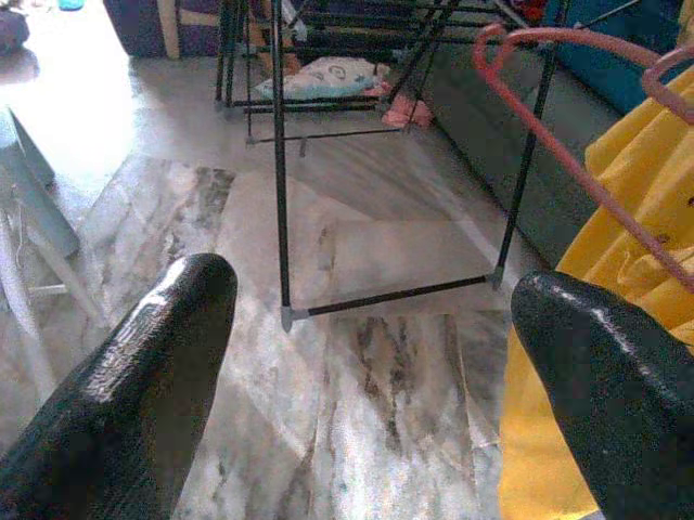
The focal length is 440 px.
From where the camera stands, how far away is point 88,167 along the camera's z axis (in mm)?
1082

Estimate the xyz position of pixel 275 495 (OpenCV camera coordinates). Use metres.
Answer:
(-0.121, 0.383, 0.720)

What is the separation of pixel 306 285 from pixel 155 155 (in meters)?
0.556

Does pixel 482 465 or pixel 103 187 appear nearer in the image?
pixel 482 465

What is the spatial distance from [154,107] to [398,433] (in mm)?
1107

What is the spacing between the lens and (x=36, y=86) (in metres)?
1.230

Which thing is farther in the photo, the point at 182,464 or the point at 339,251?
the point at 339,251

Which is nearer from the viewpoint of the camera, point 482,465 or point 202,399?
point 202,399

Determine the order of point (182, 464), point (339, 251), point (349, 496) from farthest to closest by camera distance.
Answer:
point (339, 251) > point (349, 496) > point (182, 464)

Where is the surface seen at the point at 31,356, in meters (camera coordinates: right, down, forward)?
(-0.366, 0.110, 0.509)

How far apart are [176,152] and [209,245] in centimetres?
33.8

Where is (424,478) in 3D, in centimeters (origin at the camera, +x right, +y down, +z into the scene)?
(13.2, 38.4, 78.1)

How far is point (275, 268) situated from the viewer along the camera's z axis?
3.296ft

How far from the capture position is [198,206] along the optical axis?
107.8cm

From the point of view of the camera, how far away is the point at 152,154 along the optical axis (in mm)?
1158

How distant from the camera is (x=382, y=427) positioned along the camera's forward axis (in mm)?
822

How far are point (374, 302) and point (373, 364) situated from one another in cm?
13.4

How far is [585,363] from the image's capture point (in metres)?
0.076

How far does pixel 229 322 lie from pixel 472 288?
103.6 cm

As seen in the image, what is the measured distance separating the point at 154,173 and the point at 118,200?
4.78 inches

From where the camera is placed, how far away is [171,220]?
40.71 inches

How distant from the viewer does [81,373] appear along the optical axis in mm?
60

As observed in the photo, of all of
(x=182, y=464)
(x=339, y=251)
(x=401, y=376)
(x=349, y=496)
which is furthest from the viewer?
(x=339, y=251)
